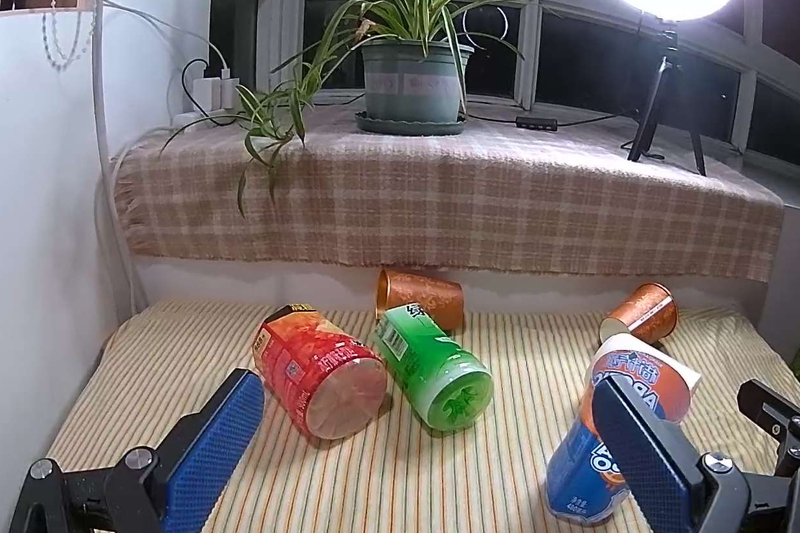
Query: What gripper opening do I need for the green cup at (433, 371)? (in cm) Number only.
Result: 5.9
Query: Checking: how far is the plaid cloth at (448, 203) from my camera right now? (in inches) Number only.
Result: 15.5
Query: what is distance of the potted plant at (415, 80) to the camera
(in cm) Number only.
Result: 43.3
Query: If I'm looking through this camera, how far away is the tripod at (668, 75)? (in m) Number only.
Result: 0.399
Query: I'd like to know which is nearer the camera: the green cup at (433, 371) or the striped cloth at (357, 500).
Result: striped cloth
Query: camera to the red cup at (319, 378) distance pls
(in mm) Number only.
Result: 263
